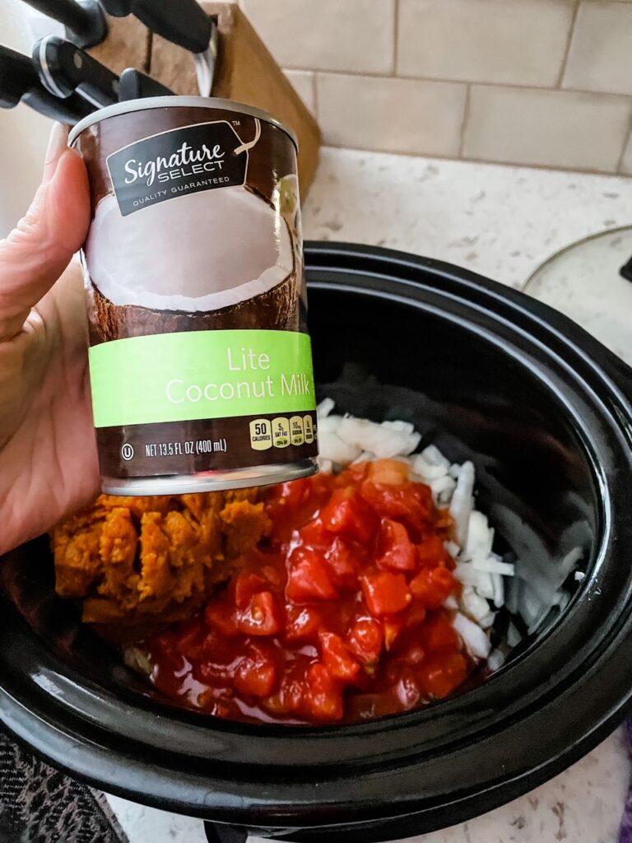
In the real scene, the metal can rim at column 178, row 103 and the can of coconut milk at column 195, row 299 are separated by 6 centimetres, point to point.
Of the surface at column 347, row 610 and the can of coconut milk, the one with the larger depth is the surface at column 347, row 610.
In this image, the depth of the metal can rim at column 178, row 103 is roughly 29 centimetres.
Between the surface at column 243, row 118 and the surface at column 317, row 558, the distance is 20 centimetres.
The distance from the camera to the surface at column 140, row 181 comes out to 29 centimetres.
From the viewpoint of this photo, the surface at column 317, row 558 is 43 centimetres away.
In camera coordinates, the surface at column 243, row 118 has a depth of 30 centimetres.
